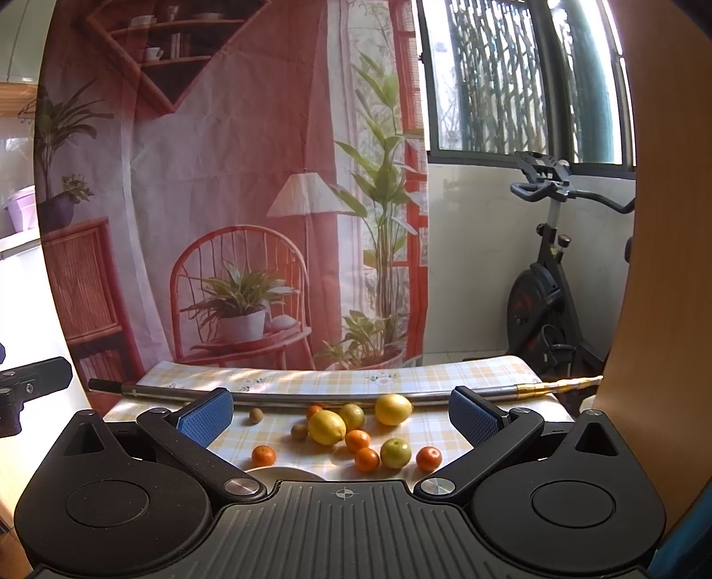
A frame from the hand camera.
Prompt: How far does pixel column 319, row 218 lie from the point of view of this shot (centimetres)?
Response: 95.6 centimetres.

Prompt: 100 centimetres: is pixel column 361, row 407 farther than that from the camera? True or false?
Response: False.

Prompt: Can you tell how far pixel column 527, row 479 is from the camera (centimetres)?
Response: 5.4 centimetres.

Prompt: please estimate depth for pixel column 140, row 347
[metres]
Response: 0.791 metres.

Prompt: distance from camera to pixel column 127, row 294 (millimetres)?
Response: 736 millimetres.

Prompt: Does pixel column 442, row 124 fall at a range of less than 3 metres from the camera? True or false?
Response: True.

